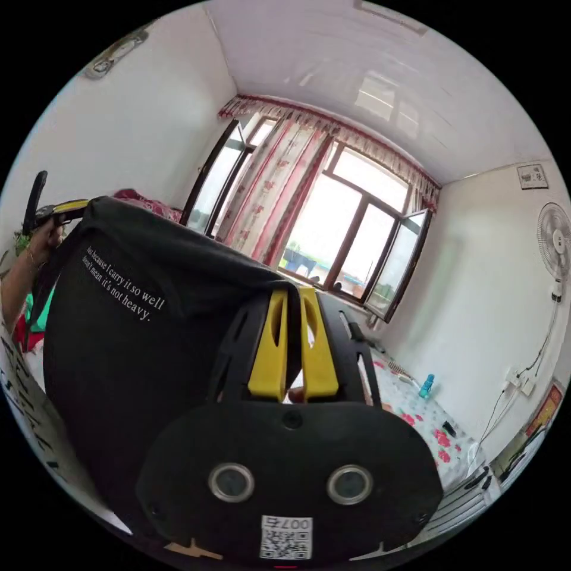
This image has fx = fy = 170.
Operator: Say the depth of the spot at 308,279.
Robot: 1.93 m
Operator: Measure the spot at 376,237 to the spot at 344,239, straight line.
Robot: 0.43 m
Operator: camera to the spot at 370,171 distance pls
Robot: 1.62 m
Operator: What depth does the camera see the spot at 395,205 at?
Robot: 1.68 m
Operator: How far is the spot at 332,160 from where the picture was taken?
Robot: 1.61 m
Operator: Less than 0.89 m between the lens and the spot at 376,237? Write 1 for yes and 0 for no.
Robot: 0
